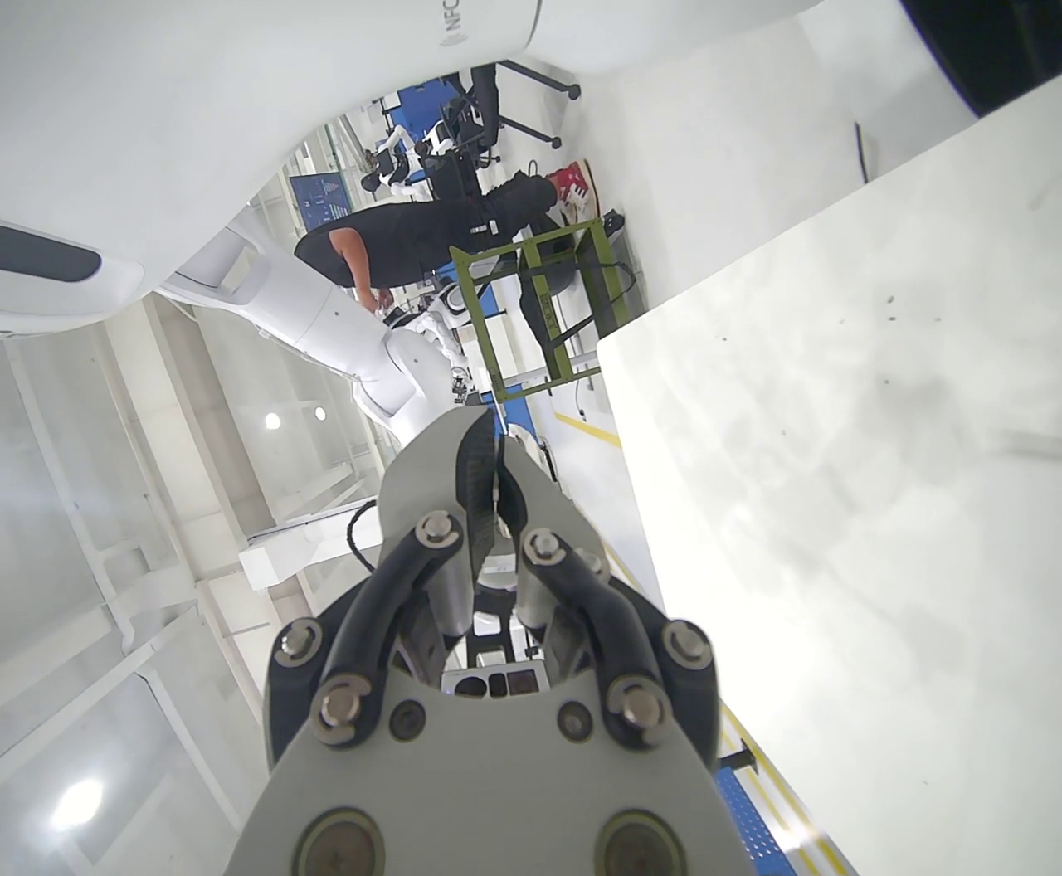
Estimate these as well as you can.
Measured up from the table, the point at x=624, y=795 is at 212 millimetres.
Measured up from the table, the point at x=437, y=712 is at 236 millimetres.
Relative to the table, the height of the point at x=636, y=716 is 207 millimetres.
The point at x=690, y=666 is 193 millimetres above the table.
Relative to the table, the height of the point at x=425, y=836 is 238 millimetres.
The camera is 214 millimetres above the table.
